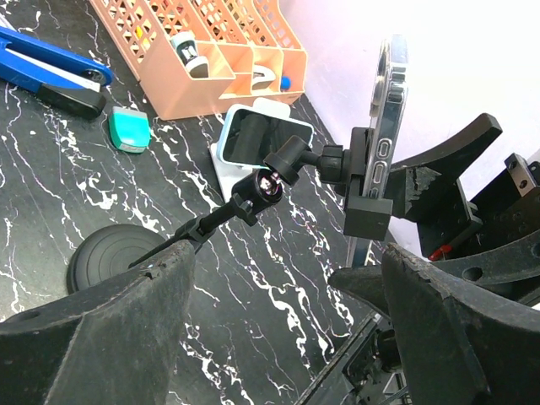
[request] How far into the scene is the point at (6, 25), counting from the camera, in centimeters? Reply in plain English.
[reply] The depth of the point at (6, 25) is 43.5 centimeters.
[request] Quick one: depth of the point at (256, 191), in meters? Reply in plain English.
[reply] The estimated depth of the point at (256, 191) from the camera is 0.240 meters.
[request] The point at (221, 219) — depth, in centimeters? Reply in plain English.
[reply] In camera coordinates, the point at (221, 219) has a depth of 26.4 centimeters.
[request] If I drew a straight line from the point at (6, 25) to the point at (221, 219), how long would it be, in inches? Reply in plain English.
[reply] Measured in 3D, the distance from the point at (6, 25) to the point at (221, 219) is 15.1 inches.
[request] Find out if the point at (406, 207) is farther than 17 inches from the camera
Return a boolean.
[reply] False
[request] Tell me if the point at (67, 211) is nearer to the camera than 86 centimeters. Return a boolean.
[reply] True
